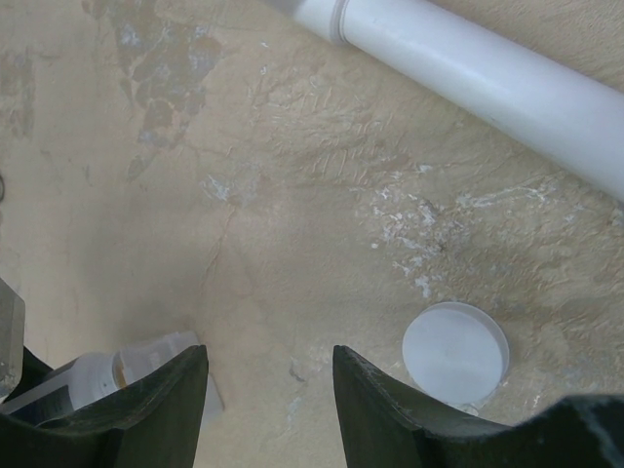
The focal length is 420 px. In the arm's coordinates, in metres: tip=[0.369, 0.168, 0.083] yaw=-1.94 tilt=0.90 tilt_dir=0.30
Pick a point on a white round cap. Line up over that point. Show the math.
White round cap: pixel (453, 345)
Spot straight below the gripper: (359, 305)
Offset right in the picture ≈ 0.046 m
Offset up in the picture ≈ -0.008 m
Picture right, in the arm's axes = (cos(yaw), sin(yaw)) = (cos(-1.94), sin(-1.94)) = (-0.361, -0.933)
Picture up, in the arm's axes = (-sin(yaw), cos(yaw)) = (0.933, -0.361)
Move = offset right * picture right + offset up * picture up = 0.046 * (-0.361, -0.933) + (-0.008) * (0.933, -0.361) = (-0.024, -0.040) m
Target = tip + move = (0.369, 0.168) + (-0.024, -0.040) = (0.345, 0.128) m
Distance to move = sqrt((-0.024)^2 + (-0.040)^2) = 0.047 m
Lined up already (within 0.02 m)? 0.047 >= 0.02, so no
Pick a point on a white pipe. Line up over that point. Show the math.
White pipe: pixel (601, 134)
Spot straight below the gripper: (359, 305)
Offset right in the picture ≈ 0.090 m
Offset up in the picture ≈ 0.068 m
Picture right, in the arm's axes = (cos(yaw), sin(yaw)) = (cos(-1.94), sin(-1.94)) = (-0.361, -0.933)
Picture up, in the arm's axes = (-sin(yaw), cos(yaw)) = (0.933, -0.361)
Move = offset right * picture right + offset up * picture up = 0.090 * (-0.361, -0.933) + 0.068 * (0.933, -0.361) = (0.031, -0.109) m
Target = tip + move = (0.369, 0.168) + (0.031, -0.109) = (0.400, 0.059) m
Distance to move = sqrt(0.031^2 + (-0.109)^2) = 0.113 m
Lined up already (within 0.02 m)? 0.113 >= 0.02, so no
